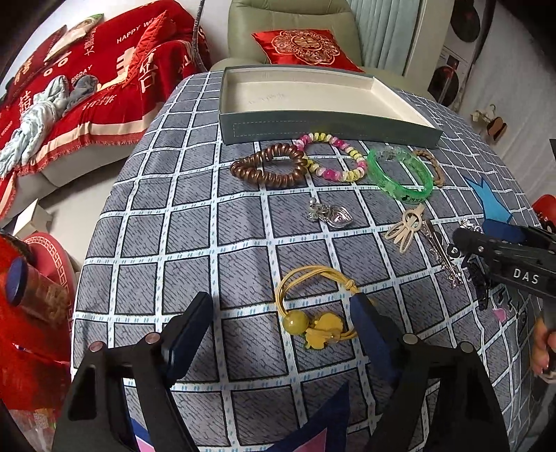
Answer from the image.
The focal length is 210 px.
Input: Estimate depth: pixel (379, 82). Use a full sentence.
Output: The estimated depth of pixel (379, 82) from the camera is 29.7 centimetres.
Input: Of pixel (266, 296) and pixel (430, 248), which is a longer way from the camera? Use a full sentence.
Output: Comparing pixel (266, 296) with pixel (430, 248), the object at greater depth is pixel (430, 248).
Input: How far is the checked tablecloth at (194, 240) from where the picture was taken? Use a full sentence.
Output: The camera's distance to the checked tablecloth at (194, 240) comes out to 14.0 centimetres.
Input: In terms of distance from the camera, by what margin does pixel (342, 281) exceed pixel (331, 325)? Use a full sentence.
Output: The range offset of pixel (342, 281) beyond pixel (331, 325) is 2.3 centimetres.
